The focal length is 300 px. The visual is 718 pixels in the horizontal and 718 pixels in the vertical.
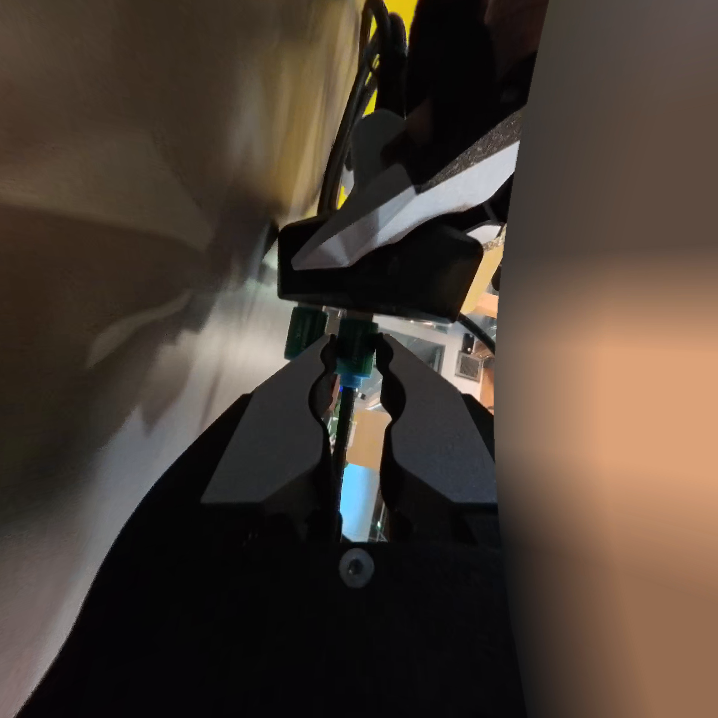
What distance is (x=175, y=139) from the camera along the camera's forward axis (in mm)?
63

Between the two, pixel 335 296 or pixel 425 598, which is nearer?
pixel 425 598

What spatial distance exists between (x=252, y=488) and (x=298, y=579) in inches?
0.94

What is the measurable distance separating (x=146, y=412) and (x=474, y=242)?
0.136 meters

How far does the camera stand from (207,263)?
9.1 cm

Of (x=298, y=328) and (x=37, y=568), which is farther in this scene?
(x=298, y=328)

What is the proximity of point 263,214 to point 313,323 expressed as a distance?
5.2 centimetres

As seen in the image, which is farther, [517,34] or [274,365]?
[274,365]

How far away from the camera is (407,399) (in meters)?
0.092

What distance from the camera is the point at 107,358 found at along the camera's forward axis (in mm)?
61

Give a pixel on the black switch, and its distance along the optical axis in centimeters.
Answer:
[388,279], 13.3 centimeters

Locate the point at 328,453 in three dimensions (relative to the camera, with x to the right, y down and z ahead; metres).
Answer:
(-0.008, 0.023, 0.075)

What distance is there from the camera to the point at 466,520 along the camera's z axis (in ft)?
0.200

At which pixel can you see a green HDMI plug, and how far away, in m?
(355, 351), 0.138 m

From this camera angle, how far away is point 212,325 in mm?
108

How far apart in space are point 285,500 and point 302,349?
90 millimetres

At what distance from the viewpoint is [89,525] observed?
0.233 feet

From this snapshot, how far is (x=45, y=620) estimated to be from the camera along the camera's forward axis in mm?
64

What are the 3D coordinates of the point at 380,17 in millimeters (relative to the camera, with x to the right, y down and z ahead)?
(12, -183, 162)
